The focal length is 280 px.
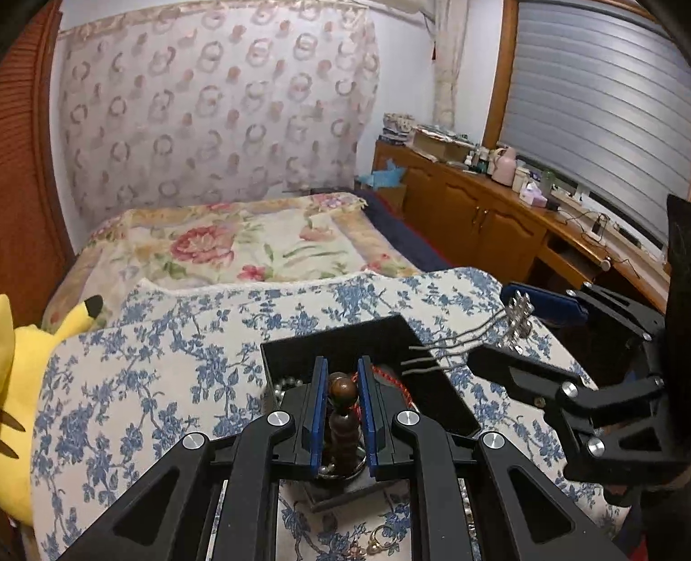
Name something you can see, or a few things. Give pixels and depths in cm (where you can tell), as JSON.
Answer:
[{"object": "yellow plush toy", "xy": [9, 395]}, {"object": "clip", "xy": [518, 320], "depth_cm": 12.5}]

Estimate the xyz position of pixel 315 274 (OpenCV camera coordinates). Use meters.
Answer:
(-0.093, -0.019, 0.865)

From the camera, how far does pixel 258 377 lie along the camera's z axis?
240mm

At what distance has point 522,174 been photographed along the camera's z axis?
127.9cm

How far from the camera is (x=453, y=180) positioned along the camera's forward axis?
150.0 centimetres

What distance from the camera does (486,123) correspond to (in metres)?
1.561

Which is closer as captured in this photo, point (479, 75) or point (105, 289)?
point (105, 289)

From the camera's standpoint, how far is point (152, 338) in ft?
0.823

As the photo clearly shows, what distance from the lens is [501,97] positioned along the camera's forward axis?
139.0 cm

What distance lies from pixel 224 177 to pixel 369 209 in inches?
44.55

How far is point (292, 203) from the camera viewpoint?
129.9cm

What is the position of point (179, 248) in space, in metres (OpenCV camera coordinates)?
(-0.618, -0.128, 0.901)

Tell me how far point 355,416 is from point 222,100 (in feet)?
6.515

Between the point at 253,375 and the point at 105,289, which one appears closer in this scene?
the point at 253,375

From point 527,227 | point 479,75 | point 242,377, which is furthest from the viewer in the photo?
point 479,75

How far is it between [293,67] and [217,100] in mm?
557

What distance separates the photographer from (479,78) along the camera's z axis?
1.454m

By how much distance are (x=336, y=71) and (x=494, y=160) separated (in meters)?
1.245
